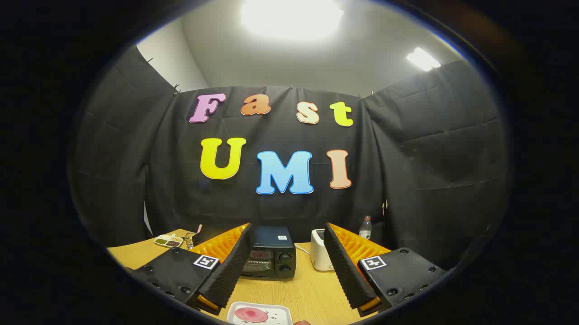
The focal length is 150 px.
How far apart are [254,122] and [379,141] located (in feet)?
2.88

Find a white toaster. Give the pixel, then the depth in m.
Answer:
[320, 255], 0.404 m

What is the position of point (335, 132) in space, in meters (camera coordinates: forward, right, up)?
(0.982, 0.295, 0.261)

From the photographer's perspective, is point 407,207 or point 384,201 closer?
point 407,207

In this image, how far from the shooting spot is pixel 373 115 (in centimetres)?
95.5

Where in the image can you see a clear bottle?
(365,228)

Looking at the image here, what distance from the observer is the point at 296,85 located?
118.7cm

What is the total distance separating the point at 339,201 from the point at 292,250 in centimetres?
59.4

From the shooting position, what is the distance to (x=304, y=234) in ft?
2.59

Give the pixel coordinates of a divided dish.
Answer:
[168, 241]

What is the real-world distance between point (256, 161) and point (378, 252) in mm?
837

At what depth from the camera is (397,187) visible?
2.311ft

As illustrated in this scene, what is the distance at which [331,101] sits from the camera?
1.07 m

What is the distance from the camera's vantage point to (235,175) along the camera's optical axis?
2.668 ft

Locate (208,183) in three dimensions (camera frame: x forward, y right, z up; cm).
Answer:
(77.0, -51.8, -12.9)

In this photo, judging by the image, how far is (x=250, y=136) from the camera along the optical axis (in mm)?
890

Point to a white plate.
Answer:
[276,311]

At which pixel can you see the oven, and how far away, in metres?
[272, 255], 0.336 metres

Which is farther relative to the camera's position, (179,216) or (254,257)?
(179,216)

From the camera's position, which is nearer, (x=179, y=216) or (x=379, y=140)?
(x=179, y=216)

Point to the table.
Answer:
(307,289)

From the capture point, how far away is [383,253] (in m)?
0.07

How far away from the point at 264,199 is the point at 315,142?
0.52 meters
